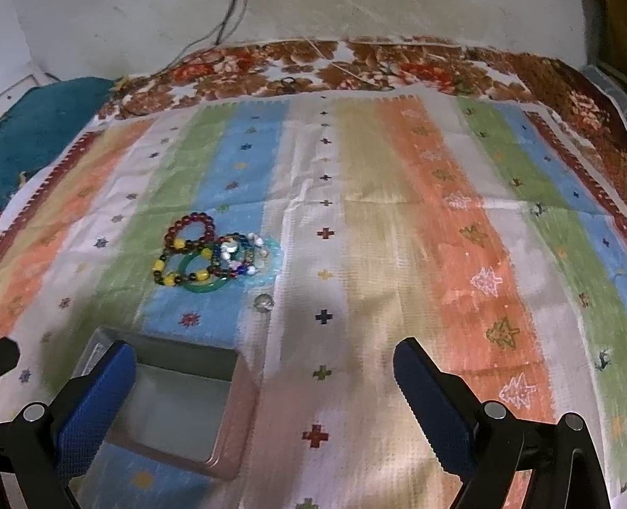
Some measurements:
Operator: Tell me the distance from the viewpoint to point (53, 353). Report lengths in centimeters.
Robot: about 27.2 cm
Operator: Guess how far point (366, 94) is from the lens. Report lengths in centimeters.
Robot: about 69.0 cm
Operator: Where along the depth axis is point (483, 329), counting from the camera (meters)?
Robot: about 0.290 m
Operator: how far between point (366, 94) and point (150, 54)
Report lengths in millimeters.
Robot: about 749 mm
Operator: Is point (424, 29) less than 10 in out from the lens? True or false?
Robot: false
